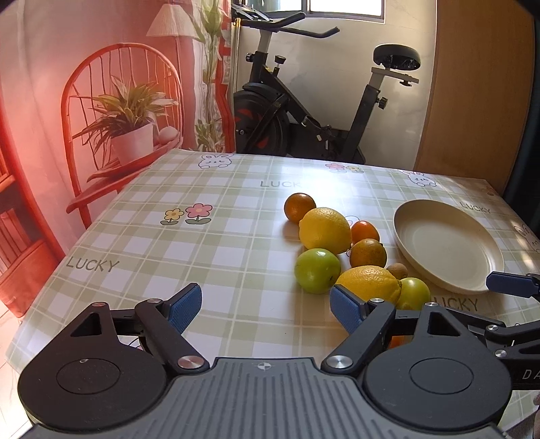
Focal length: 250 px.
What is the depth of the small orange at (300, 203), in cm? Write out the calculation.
Actual size ~ 4.1 cm
Opposite edges: (286, 216), (309, 196)
Apparent size = sqrt((309 - 286)**2 + (216 - 196)**2) = 30 px
Depth = focal length * actual size / apparent size = 250 * 4.1 / 30 = 34.2 cm
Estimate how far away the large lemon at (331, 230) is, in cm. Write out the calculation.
Actual size ~ 6.1 cm
Opposite edges: (299, 225), (351, 234)
Apparent size = sqrt((351 - 299)**2 + (234 - 225)**2) = 53 px
Depth = focal length * actual size / apparent size = 250 * 6.1 / 53 = 28.8 cm
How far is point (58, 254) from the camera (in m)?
0.440
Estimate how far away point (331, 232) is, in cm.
27.0
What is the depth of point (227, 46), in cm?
94.0
